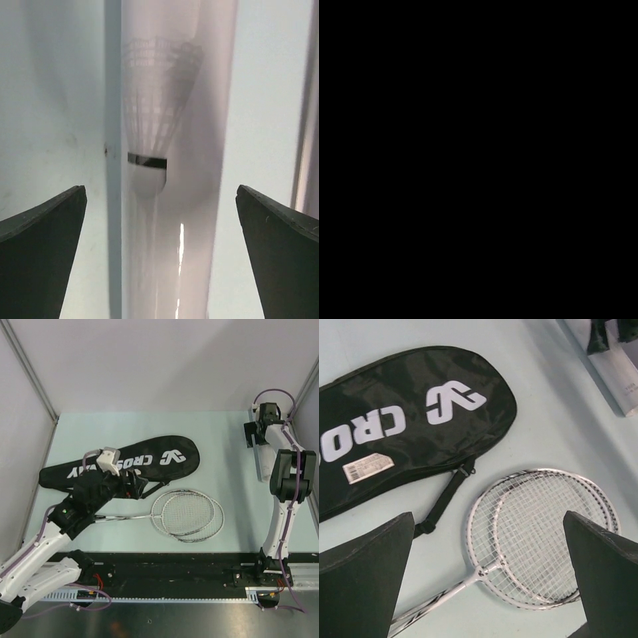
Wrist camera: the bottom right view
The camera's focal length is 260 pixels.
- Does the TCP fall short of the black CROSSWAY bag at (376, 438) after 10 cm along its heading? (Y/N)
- Y.
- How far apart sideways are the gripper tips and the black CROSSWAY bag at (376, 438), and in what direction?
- Approximately 16.4 cm left.
